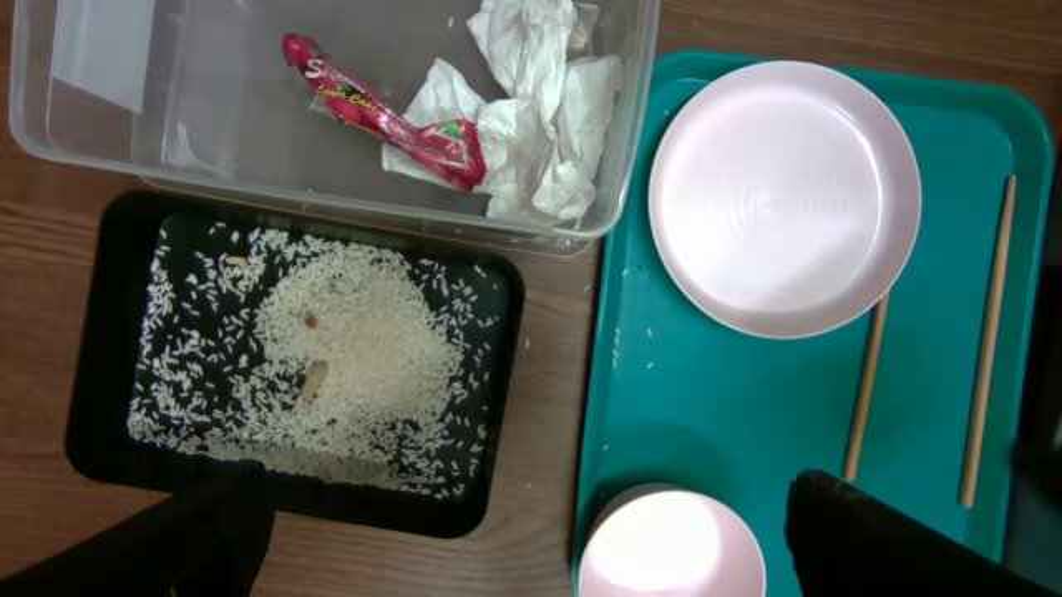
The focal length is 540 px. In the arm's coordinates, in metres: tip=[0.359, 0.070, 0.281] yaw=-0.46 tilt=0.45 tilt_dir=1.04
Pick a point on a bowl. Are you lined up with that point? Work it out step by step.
Bowl: at (672, 548)
Where the gripper would land: (516, 345)
Gap right in the picture: about 0.111 m
Gap up in the picture: about -0.140 m
Picture right, in the arm's axes = (cos(yaw), sin(yaw)) = (cos(-0.46), sin(-0.46)) = (0.896, -0.444)
Picture up, in the arm's axes = (-sin(yaw), cos(yaw)) = (0.444, 0.896)
Move = gap right * picture right + gap up * picture up = 0.111 * (0.896, -0.444) + (-0.140) * (0.444, 0.896) = (0.037, -0.175) m
Goal = tip + move = (0.359, 0.070) + (0.037, -0.175) = (0.396, -0.105) m
Distance to move = sqrt(0.037^2 + (-0.175)^2) = 0.179 m
Lined up (within 0.02 m)? 0.179 >= 0.02, so no
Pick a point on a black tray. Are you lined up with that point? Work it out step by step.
Black tray: at (112, 458)
Where the gripper would land: (516, 345)
Gap right in the picture: about -0.280 m
Gap up in the picture: about -0.082 m
Picture right, in the arm's axes = (cos(yaw), sin(yaw)) = (cos(-0.46), sin(-0.46)) = (0.896, -0.444)
Picture up, in the arm's axes = (-sin(yaw), cos(yaw)) = (0.444, 0.896)
Move = gap right * picture right + gap up * picture up = -0.280 * (0.896, -0.444) + (-0.082) * (0.444, 0.896) = (-0.287, 0.051) m
Goal = tip + move = (0.359, 0.070) + (-0.287, 0.051) = (0.072, 0.121) m
Distance to move = sqrt((-0.287)^2 + 0.051^2) = 0.291 m
Lined up (within 0.02 m)? 0.291 >= 0.02, so no
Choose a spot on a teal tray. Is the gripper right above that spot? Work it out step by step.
Teal tray: at (717, 422)
Where the gripper would land: (516, 345)
Gap right in the picture: about 0.145 m
Gap up in the picture: about -0.053 m
Picture right, in the arm's axes = (cos(yaw), sin(yaw)) = (cos(-0.46), sin(-0.46)) = (0.896, -0.444)
Picture up, in the arm's axes = (-sin(yaw), cos(yaw)) = (0.444, 0.896)
Move = gap right * picture right + gap up * picture up = 0.145 * (0.896, -0.444) + (-0.053) * (0.444, 0.896) = (0.106, -0.112) m
Goal = tip + move = (0.359, 0.070) + (0.106, -0.112) = (0.465, -0.042) m
Distance to move = sqrt(0.106^2 + (-0.112)^2) = 0.154 m
Lined up (within 0.02 m)? 0.154 >= 0.02, so no
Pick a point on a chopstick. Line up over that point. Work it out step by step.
Chopstick: at (989, 329)
Where the gripper would land: (516, 345)
Gap right in the picture: about 0.341 m
Gap up in the picture: about 0.016 m
Picture right, in the arm's axes = (cos(yaw), sin(yaw)) = (cos(-0.46), sin(-0.46)) = (0.896, -0.444)
Picture up, in the arm's axes = (-sin(yaw), cos(yaw)) = (0.444, 0.896)
Move = gap right * picture right + gap up * picture up = 0.341 * (0.896, -0.444) + 0.016 * (0.444, 0.896) = (0.313, -0.137) m
Goal = tip + move = (0.359, 0.070) + (0.313, -0.137) = (0.672, -0.067) m
Distance to move = sqrt(0.313^2 + (-0.137)^2) = 0.342 m
Lined up before moving (within 0.02 m)? 0.342 >= 0.02, so no
